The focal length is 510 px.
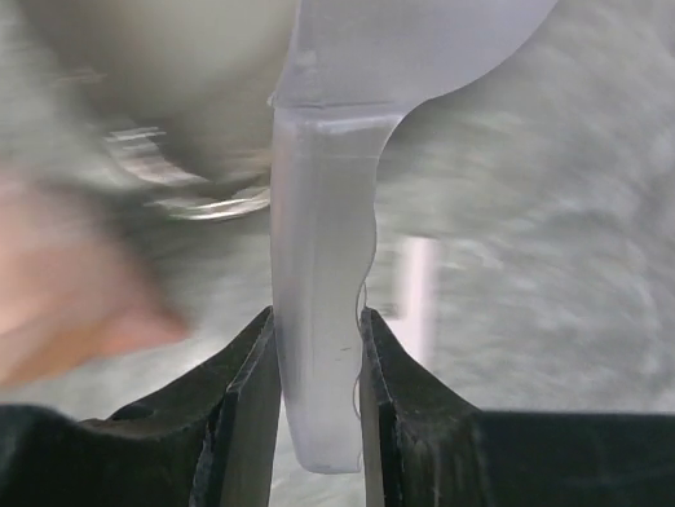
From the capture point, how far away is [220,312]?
0.365 m

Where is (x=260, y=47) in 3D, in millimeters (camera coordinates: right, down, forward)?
(-53, -143, 351)

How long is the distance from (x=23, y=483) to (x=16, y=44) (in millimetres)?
444

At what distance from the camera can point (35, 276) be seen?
206 mm

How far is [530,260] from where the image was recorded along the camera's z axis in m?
0.336

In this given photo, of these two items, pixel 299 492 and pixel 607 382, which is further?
pixel 299 492

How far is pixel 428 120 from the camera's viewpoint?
1.119 ft

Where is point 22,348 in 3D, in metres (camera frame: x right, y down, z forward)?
(-0.155, 0.047, 0.249)

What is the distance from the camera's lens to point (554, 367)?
337mm

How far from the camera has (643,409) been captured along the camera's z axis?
0.330 m

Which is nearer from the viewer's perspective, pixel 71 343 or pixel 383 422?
pixel 383 422

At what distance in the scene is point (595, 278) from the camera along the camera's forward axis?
13.03 inches

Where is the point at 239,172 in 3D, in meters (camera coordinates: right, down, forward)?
(-0.054, -0.045, 0.282)

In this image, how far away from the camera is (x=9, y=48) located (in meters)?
0.379

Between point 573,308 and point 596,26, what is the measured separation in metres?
0.184

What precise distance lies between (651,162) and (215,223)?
294 mm

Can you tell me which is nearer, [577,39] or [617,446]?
[617,446]

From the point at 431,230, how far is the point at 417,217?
0.013 m

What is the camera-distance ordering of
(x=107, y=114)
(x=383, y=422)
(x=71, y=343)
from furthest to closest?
(x=71, y=343) > (x=107, y=114) > (x=383, y=422)

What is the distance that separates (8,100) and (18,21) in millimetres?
59

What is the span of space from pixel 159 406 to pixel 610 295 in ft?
1.072

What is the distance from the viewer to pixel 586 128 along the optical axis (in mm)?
328

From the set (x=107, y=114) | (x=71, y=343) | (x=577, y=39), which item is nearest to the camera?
(x=107, y=114)
